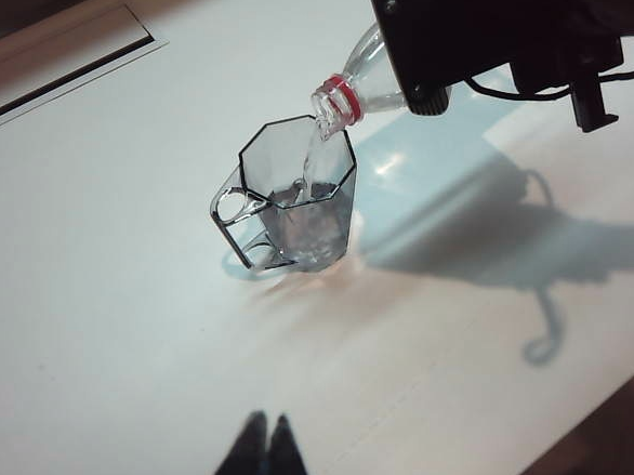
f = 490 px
> is the point at column 372, row 14 nearer to camera compared to the point at column 79, row 344
[1] No
[2] Yes
1
> Give me the depth of the point at column 460, row 294.
[1] 19.1 cm
[2] 37.8 cm
2
> Does the point at column 279, row 163 or the point at column 176, row 195 sit farther from the camera?
[1] the point at column 176, row 195
[2] the point at column 279, row 163
1
> Is distance camera to the point at column 544, row 299 smaller than 60 cm?
[1] No
[2] Yes
2
